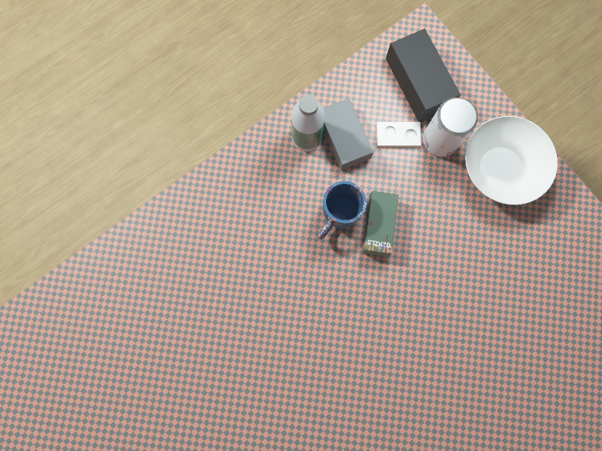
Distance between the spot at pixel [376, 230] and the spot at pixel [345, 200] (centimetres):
8.4
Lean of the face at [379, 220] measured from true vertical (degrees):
90
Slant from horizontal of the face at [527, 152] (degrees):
47
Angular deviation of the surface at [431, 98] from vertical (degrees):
90
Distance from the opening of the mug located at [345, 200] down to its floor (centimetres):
6.9
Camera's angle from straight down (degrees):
11
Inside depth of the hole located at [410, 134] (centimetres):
0.7
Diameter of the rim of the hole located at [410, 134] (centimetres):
2.2
